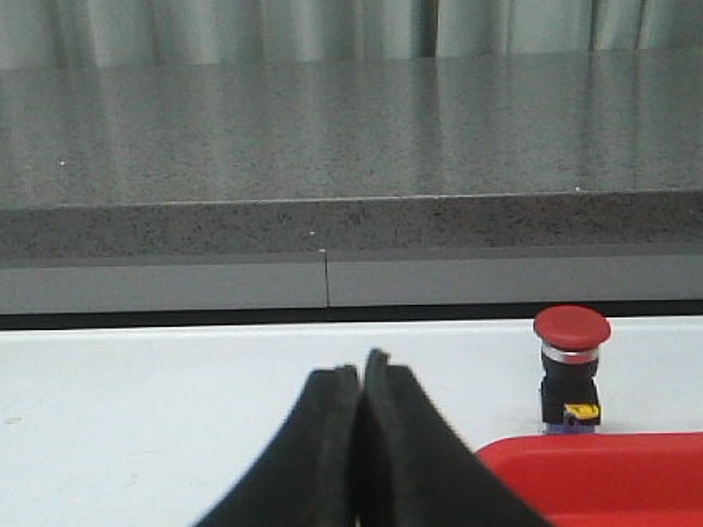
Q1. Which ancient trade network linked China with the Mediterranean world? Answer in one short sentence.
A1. The Silk Road linked China with the Mediterranean world.

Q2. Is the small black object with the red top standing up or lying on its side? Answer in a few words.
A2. Standing upright

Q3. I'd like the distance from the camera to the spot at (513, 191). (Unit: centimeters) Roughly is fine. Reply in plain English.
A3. The spot at (513, 191) has a depth from the camera of 54 centimetres.

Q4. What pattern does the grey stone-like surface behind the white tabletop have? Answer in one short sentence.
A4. It is speckled with small light and dark flecks.

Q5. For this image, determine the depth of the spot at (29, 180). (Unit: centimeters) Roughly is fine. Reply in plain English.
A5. By my estimate, the spot at (29, 180) is 61 centimetres from the camera.

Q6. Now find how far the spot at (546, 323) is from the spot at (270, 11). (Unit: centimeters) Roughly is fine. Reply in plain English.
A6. distance from the spot at (270, 11) to the spot at (546, 323) is roughly 83 centimetres

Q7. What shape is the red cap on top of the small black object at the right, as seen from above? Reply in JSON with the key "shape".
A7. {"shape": "round"}

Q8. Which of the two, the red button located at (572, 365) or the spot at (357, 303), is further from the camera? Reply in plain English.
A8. Between the red button located at (572, 365) and the spot at (357, 303), the more distant from the lens is the spot at (357, 303).

